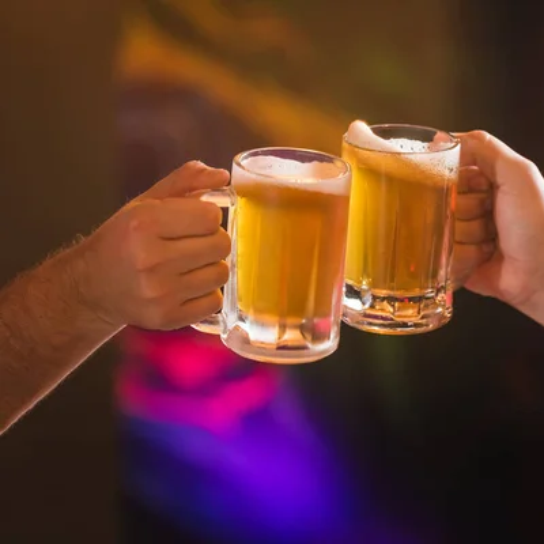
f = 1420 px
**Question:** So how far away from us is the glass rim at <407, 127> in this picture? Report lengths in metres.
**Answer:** 1.083

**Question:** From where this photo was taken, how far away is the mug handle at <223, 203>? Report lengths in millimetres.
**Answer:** 968

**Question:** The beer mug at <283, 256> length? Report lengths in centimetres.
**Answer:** 14.5

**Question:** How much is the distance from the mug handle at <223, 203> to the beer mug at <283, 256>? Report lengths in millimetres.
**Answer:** 57

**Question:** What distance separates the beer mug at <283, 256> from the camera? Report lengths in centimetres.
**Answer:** 95.6

